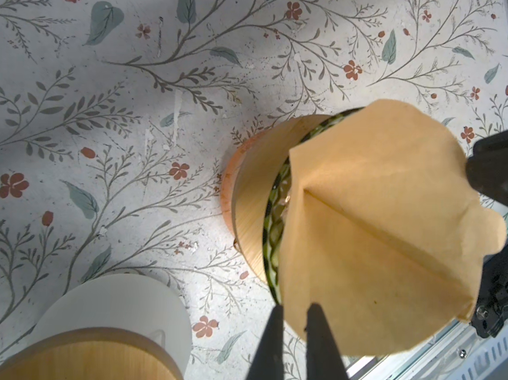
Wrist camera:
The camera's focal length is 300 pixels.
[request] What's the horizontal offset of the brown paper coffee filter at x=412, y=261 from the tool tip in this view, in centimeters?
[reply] 5.4 centimeters right
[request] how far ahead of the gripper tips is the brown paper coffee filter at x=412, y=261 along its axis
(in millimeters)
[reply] 39 millimeters
